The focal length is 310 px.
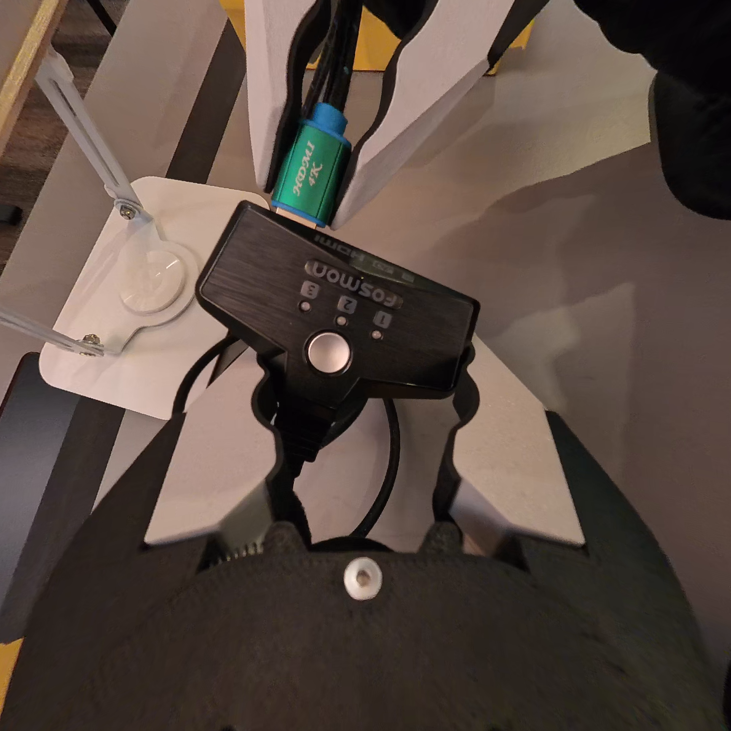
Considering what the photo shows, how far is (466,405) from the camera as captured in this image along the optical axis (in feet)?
0.324

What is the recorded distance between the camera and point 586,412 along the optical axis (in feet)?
0.765

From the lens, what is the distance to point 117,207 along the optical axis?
11.12 inches

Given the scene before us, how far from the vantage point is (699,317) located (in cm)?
24.1

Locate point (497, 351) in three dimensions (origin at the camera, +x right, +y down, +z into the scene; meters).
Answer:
(0.107, -0.012, 0.250)

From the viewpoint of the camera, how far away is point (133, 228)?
30.1 cm

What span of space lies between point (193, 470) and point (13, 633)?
1.093 feet

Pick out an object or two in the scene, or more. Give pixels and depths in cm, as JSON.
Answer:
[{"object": "black switch", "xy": [336, 312], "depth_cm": 10.5}, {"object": "grey table", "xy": [593, 257], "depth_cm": 26.0}, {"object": "green plug", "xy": [312, 178], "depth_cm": 9.8}]

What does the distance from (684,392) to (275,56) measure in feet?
1.047

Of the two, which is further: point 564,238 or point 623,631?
point 564,238

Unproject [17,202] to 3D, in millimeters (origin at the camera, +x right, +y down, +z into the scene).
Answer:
(-1426, -669, 1258)

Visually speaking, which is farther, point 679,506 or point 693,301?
point 693,301

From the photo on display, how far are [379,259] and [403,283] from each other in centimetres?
1.1

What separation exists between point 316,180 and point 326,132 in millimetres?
14

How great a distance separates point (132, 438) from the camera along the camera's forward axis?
260 millimetres

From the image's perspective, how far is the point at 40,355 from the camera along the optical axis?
282mm

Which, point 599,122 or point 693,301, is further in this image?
point 599,122

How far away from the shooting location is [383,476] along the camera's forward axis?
0.236 metres
